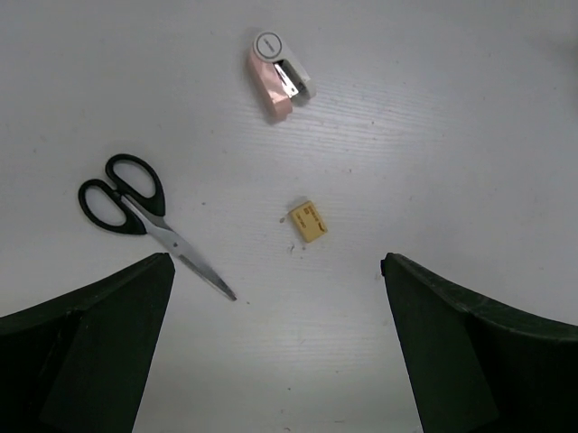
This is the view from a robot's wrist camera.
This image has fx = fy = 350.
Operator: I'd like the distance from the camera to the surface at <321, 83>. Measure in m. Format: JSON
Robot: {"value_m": 0.323}
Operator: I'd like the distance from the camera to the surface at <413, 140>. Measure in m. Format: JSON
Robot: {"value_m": 0.342}
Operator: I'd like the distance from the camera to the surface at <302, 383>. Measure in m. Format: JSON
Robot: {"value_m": 0.330}
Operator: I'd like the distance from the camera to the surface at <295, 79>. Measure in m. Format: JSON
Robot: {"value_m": 0.297}
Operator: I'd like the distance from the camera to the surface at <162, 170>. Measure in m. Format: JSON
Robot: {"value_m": 0.299}
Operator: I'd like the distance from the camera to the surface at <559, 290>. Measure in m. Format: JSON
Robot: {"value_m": 0.382}
